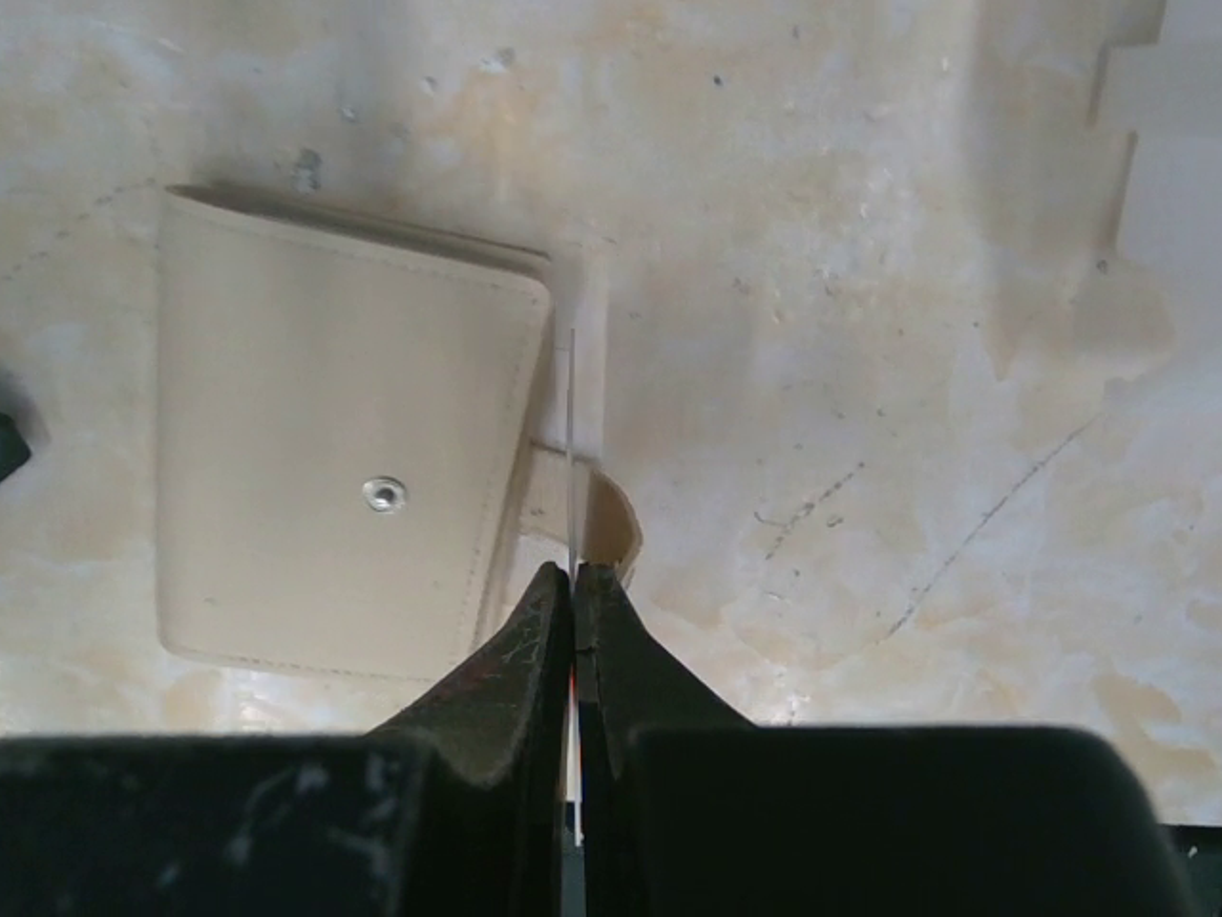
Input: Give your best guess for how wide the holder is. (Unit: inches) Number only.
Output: 2.9
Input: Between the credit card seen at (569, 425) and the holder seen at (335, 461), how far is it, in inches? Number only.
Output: 2.0
